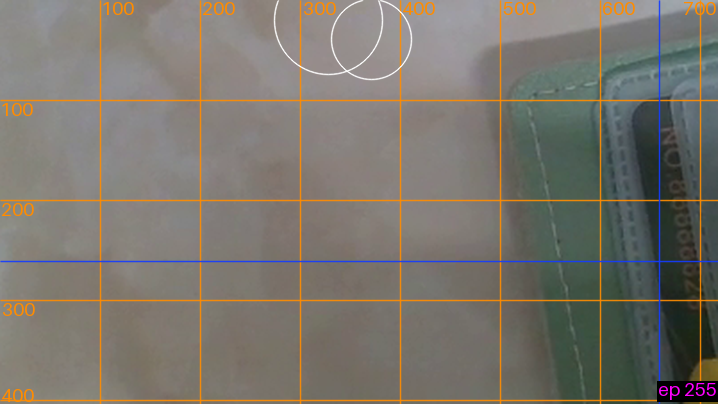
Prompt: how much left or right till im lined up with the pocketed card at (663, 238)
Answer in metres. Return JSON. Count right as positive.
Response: {"right_m": 0.046}

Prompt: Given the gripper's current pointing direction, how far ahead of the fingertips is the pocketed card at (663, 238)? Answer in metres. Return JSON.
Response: {"answer_m": 0.014}

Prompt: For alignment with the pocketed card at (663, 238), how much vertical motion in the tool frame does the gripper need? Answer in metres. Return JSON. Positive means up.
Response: {"up_m": 0.015}

